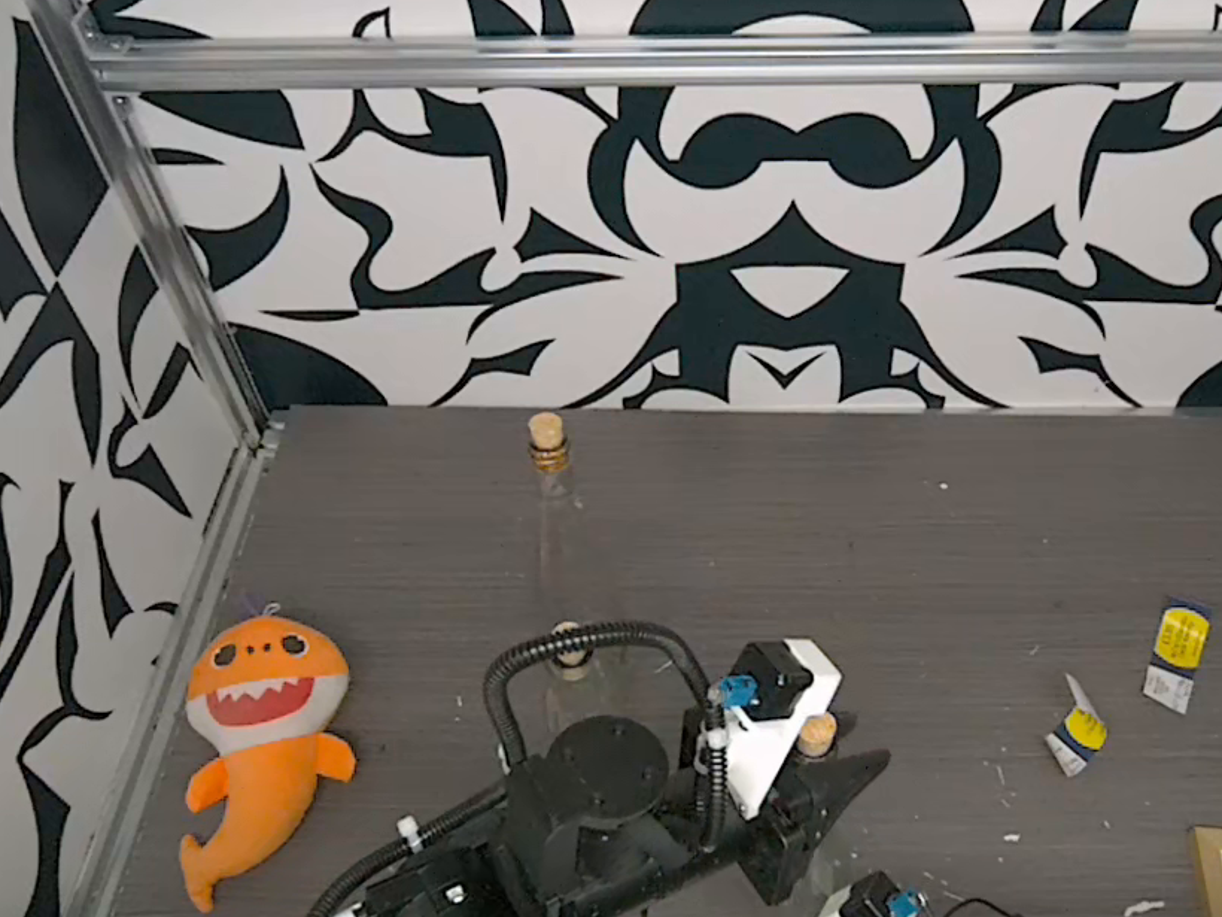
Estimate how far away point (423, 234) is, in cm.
109.7
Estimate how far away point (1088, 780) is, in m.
0.963
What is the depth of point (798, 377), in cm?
123.5
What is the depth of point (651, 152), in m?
1.031
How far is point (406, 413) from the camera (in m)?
1.262
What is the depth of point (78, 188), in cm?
98.7
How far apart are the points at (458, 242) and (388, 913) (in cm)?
75.2
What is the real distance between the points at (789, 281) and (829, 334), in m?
0.082
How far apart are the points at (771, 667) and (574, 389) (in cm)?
75.8
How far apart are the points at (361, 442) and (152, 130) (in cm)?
35.9
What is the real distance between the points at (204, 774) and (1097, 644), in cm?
78.1
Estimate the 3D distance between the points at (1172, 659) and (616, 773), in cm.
70.2
